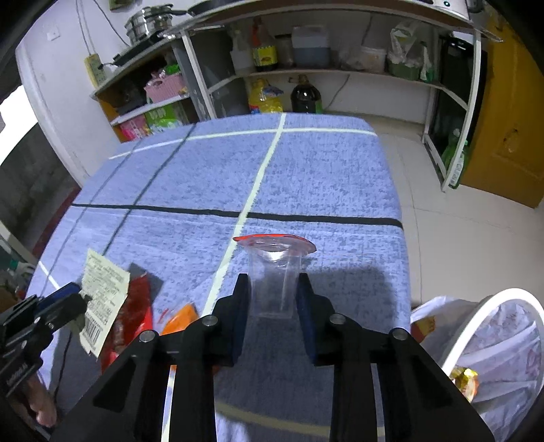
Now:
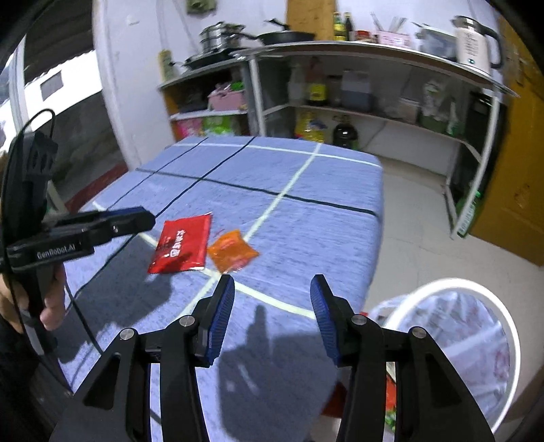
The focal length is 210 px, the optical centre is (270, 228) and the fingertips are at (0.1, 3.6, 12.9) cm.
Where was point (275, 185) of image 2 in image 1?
[232, 196]
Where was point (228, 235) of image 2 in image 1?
[176, 321]
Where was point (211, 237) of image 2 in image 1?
[156, 320]
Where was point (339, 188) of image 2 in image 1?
[332, 184]
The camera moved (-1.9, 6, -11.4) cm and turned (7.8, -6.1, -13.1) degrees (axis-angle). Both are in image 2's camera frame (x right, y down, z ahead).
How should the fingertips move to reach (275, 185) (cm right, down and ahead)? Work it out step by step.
In image 1: (232, 196)
Lens distortion: small
Without the rotation = (232, 196) rotated by (-7.8, 6.1, 13.1) degrees = (260, 220)
Disparity in y = 220 - 185 = 35 px
Pixels from centre = 220 - 228 = -8 px
Depth = (focal length * move down - pixels from centre * move ahead) / disparity = (210 * 6 - (-8) * (-11.4)) / 35 = (1260 - 91.2) / 35 = 1168.8 / 35 = 33.4 cm
Right of the camera ~ 0.8 cm
Down from the camera ~ -7.0 cm
From the fingertips = (right, down, depth) - fingertips = (0.8, -7.0, 33.4) - (0.1, 3.6, 12.9) = (0.7, -10.6, 20.5) cm
If I closed now, would that point be between the fingertips? no
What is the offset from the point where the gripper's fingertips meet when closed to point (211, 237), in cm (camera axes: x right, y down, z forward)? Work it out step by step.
In image 1: (156, 320)
Lens distortion: too large to triangulate
Depth by eye ~ 25.3 cm
Right of the camera ~ -7.4 cm
Down from the camera ~ 1.1 cm
From the fingertips = (right, down, depth) - fingertips = (-7.4, 1.1, 25.3) - (0.1, 3.6, 12.9) = (-7.5, -2.5, 12.4) cm
If I closed now, would that point be between the fingertips? no
